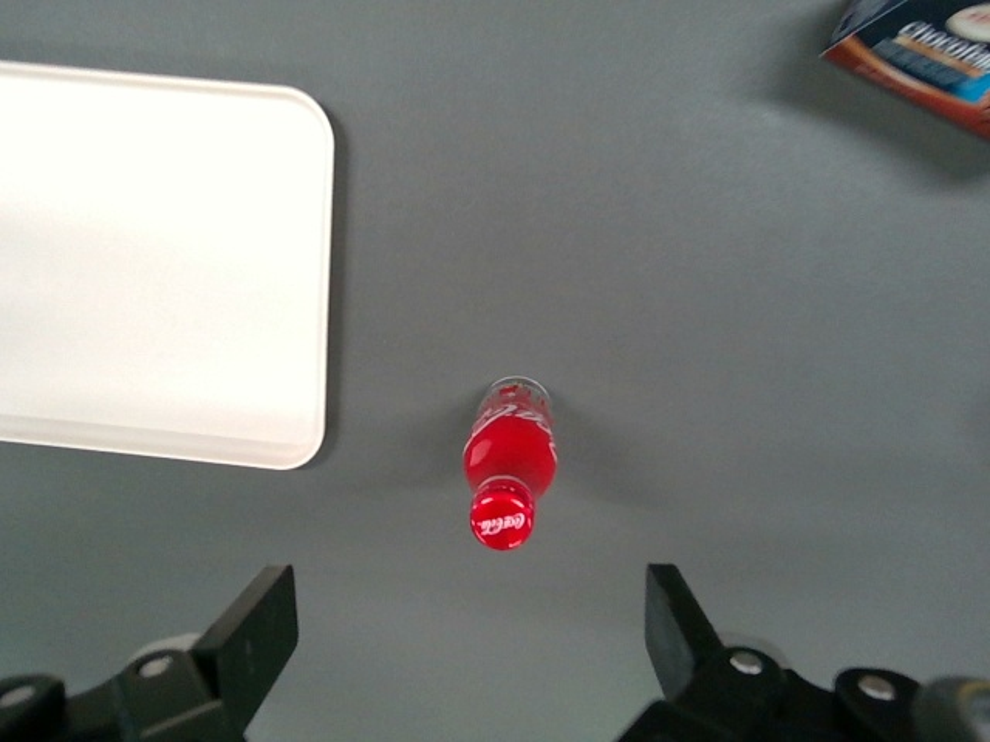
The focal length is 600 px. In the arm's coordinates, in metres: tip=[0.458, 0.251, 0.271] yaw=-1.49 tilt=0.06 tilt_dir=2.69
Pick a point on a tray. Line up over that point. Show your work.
Tray: pixel (166, 200)
Spot straight below the gripper: (498, 397)
Offset right in the picture ~ -0.234 m
Offset up in the picture ~ 0.128 m
Picture right, in the arm's axes = (cos(yaw), sin(yaw)) = (cos(-1.49), sin(-1.49)) = (0.081, -0.997)
Picture up, in the arm's axes = (-sin(yaw), cos(yaw)) = (0.997, 0.081)
Move = offset right * picture right + offset up * picture up = -0.234 * (0.081, -0.997) + 0.128 * (0.997, 0.081) = (0.109, 0.244) m
Goal = tip + move = (0.458, 0.251) + (0.109, 0.244) = (0.567, 0.495) m
Length of the move = sqrt(0.109**2 + 0.244**2) = 0.267 m
Lined up already (within 0.02 m)? 0.267 >= 0.02, so no
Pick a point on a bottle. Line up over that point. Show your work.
Bottle: pixel (511, 455)
Spot straight below the gripper: (498, 397)
Offset right in the picture ~ 0.009 m
Offset up in the picture ~ -0.016 m
Picture right, in the arm's axes = (cos(yaw), sin(yaw)) = (cos(-1.49), sin(-1.49)) = (0.081, -0.997)
Picture up, in the arm's axes = (-sin(yaw), cos(yaw)) = (0.997, 0.081)
Move = offset right * picture right + offset up * picture up = 0.009 * (0.081, -0.997) + (-0.016) * (0.997, 0.081) = (-0.015, -0.010) m
Goal = tip + move = (0.458, 0.251) + (-0.015, -0.010) = (0.443, 0.241) m
Length of the move = sqrt((-0.015)**2 + (-0.010)**2) = 0.018 m
Lined up already (within 0.02 m)? 0.018 < 0.02, so yes
